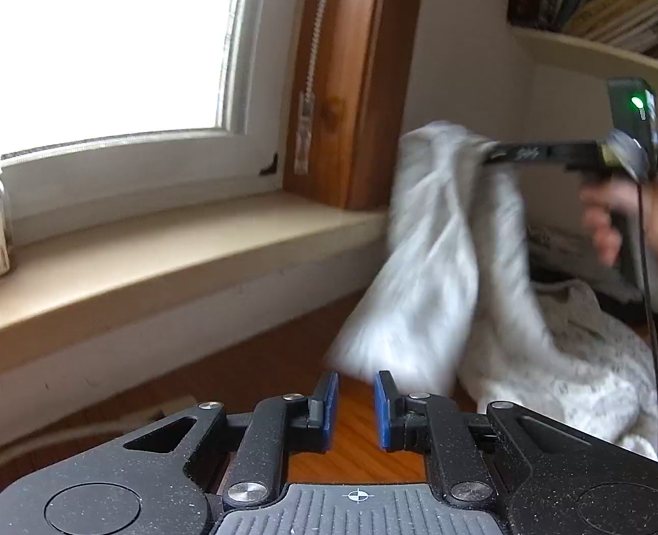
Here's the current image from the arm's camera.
### The surface at (453,0) — depth?
A. 42.2 centimetres
B. 24.8 centimetres
C. 71.8 centimetres
A.

### Guess how far the surface at (339,121) is from the lens.
A. 22.1 centimetres
B. 38.8 centimetres
C. 67.9 centimetres
D. 12.6 centimetres
B.

### Depth to the surface at (344,247), please.
A. 37.3 centimetres
B. 64.9 centimetres
A.

### So how far is the surface at (188,430) from the surface at (384,91)?
A. 38.0 centimetres
B. 10.7 centimetres
C. 20.2 centimetres
D. 71.6 centimetres
A.

### Give the depth of the surface at (188,430) relative to the camera.
A. 29.8 centimetres
B. 16.0 centimetres
C. 8.6 centimetres
D. 4.6 centimetres
C.

### What distance separates the surface at (453,0) from the surface at (339,121)?
A. 43.5 centimetres
B. 27.6 centimetres
B.

